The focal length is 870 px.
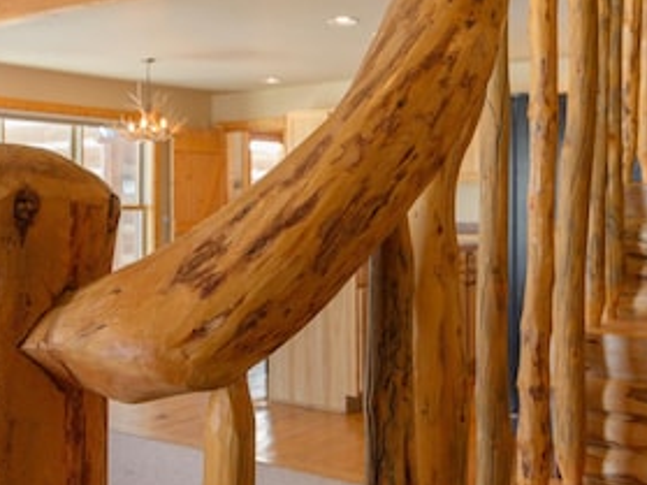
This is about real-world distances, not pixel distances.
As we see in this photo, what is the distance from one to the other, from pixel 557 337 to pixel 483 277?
0.88 feet

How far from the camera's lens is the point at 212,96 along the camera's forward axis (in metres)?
10.0

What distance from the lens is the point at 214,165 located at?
392 inches

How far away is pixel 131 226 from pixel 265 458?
525 centimetres

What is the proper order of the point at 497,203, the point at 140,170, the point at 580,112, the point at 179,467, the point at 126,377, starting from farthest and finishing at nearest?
the point at 140,170, the point at 179,467, the point at 580,112, the point at 497,203, the point at 126,377

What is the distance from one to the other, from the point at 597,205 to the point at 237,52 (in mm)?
6066

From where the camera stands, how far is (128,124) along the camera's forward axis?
7138 millimetres

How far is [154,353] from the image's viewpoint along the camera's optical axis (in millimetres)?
461

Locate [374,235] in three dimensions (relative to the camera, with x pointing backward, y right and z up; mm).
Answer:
(-568, 31, 5)

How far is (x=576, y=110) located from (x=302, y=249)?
3.09 ft

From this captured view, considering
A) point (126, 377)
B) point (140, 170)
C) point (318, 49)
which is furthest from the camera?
point (140, 170)

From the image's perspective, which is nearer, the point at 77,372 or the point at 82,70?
the point at 77,372

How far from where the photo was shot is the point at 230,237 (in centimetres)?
51

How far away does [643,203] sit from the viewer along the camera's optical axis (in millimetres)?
1800

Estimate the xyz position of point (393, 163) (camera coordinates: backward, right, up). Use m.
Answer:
(-0.59, 0.04, 0.05)

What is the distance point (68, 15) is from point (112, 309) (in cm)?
540

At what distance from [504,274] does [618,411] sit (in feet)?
1.40

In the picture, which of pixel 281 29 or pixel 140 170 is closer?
pixel 281 29

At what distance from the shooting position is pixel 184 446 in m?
4.58

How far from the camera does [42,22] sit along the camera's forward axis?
18.5 ft

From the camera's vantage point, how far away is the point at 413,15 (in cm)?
70

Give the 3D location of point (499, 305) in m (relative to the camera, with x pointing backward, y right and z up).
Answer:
(-1.10, 0.21, -0.08)

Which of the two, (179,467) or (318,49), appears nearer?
(179,467)
